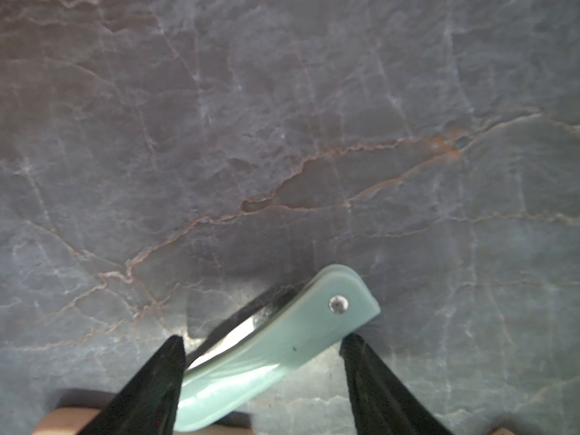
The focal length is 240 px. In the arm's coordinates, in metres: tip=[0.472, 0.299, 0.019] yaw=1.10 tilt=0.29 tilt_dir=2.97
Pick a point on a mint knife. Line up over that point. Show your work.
Mint knife: at (288, 327)
Spot straight below the gripper: (261, 352)
Offset right in the picture ≈ 0.009 m
Offset up in the picture ≈ 0.013 m
Picture right, in the arm's axes = (cos(yaw), sin(yaw)) = (cos(1.10), sin(1.10)) = (0.454, 0.891)
Picture up, in the arm's axes = (-sin(yaw), cos(yaw)) = (-0.891, 0.454)
Move = offset right · picture right + offset up · picture up = 0.009 · (0.454, 0.891) + 0.013 · (-0.891, 0.454) = (-0.007, 0.014) m
Target = tip + move = (0.472, 0.299) + (-0.007, 0.014) = (0.465, 0.313) m
Length of the move = √((-0.007)² + 0.014²) = 0.016 m
Lined up before the move (within 0.02 m)? 0.016 < 0.02, so yes
